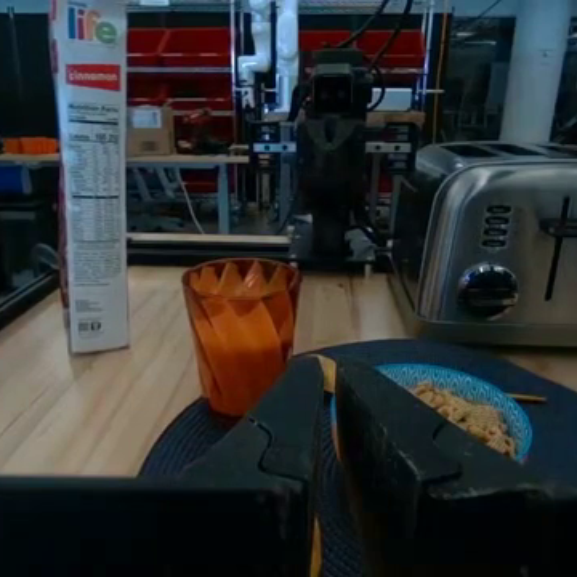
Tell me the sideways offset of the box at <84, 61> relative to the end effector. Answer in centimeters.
That's 17.9 centimeters left.
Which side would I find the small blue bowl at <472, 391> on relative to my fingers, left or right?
right
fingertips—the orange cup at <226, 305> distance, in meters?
0.263 meters.
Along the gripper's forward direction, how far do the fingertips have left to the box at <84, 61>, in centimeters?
Roughly 36.5 centimeters.
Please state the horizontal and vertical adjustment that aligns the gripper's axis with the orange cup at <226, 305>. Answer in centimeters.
Go 5.5 centimeters left and 7.7 centimeters down.
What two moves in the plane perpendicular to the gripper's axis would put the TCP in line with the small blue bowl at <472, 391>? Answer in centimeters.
It's 11.6 centimeters right and 13.1 centimeters down.
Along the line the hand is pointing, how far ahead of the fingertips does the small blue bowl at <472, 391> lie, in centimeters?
21.7 centimeters more.
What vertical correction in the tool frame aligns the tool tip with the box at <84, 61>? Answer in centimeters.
It's 9.0 centimeters up in the gripper's frame.
